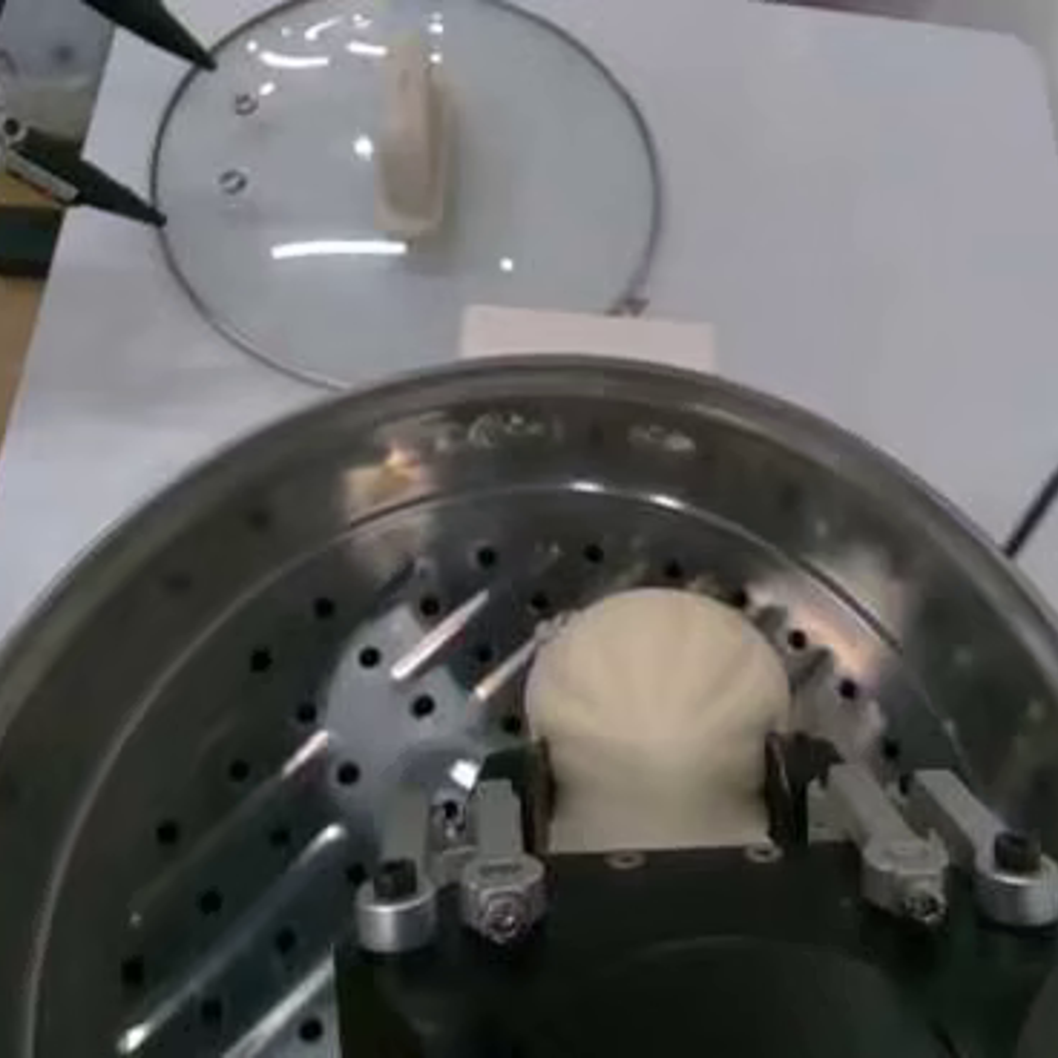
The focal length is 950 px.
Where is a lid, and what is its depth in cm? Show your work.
Pixel: (337, 294)
Opposite edges: (164, 238), (634, 106)
Apparent span = √((634 - 164)² + (238 - 106)²) = 488 px
Actual span ≈ 27.8 cm
Distance from the camera = focal length × actual span / apparent span = 950 × 27.8 / 488 = 54.1 cm
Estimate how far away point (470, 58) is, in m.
0.558
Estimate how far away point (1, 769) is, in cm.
22.0
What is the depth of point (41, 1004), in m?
0.235
